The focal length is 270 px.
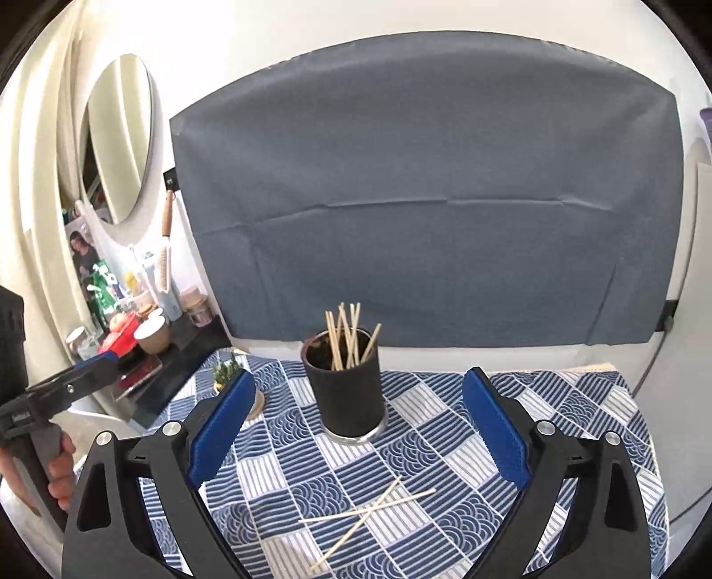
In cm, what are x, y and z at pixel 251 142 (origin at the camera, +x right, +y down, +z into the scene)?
(-20.0, -29.9, 44.3)

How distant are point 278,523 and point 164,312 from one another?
68.6 centimetres

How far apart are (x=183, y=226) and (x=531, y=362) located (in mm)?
897

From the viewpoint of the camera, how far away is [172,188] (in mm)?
542

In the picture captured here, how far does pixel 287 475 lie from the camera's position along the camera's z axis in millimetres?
353

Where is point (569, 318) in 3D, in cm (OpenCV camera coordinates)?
(44.6, 4.5, 43.9)

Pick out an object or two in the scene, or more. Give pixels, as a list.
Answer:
- round mirror (118,138)

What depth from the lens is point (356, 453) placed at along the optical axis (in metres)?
0.381

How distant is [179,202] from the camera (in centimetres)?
55.9

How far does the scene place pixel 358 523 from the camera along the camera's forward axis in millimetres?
272

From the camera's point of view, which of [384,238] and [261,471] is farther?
[384,238]

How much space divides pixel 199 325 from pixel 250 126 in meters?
0.517

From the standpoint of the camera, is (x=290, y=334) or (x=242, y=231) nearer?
(x=242, y=231)

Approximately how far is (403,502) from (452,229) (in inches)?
16.95

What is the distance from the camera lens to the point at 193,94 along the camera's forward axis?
410 mm

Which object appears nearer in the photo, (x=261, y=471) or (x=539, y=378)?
(x=261, y=471)

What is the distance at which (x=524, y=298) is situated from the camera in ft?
1.480

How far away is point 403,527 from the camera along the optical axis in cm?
25.9
